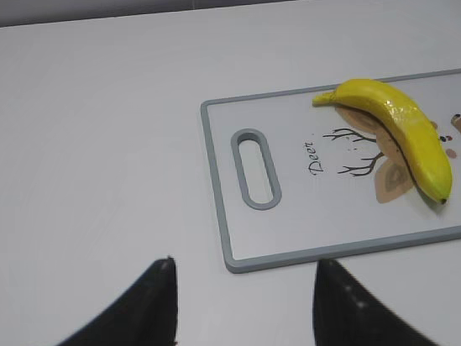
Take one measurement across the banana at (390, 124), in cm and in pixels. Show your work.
Real span ≈ 15.6 cm
Edge pixels: (340, 84), (451, 172)
Span in the image = √((451 - 340)² + (172 - 84)²) = 142 px
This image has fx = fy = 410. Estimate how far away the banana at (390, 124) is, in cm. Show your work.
Depth = focal length · real span / span in the image = 410 · 15.6 / 142 = 45.0 cm
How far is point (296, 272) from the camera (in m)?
0.367
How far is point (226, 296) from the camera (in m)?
0.355
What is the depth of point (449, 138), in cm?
45.0
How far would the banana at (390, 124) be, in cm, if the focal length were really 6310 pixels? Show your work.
Depth = focal length · real span / span in the image = 6310 · 15.6 / 142 = 693.2 cm
